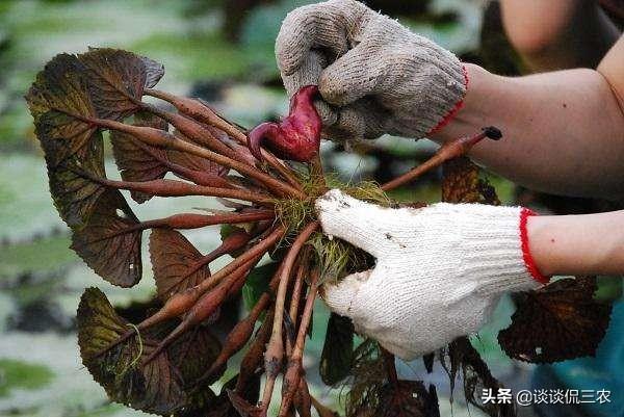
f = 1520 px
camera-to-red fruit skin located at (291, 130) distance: 1.155m
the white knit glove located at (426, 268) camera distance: 1.101m
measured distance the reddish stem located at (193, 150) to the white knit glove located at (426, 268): 0.201m
